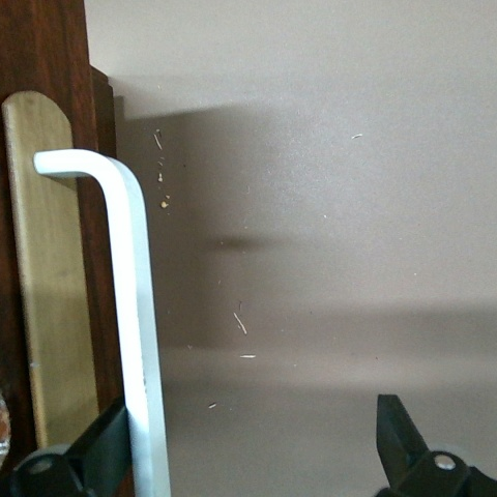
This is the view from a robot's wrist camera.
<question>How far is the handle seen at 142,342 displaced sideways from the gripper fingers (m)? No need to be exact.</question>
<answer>left 0.04</answer>
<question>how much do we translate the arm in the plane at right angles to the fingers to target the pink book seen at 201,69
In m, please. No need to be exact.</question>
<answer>Can't see any pink book</answer>
